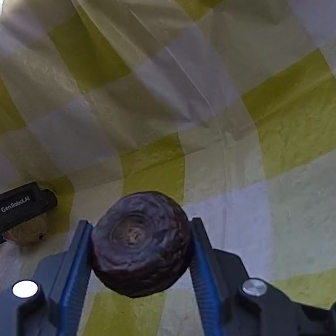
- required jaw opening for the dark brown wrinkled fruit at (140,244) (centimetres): 4
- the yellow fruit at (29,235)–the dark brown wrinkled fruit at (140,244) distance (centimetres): 21
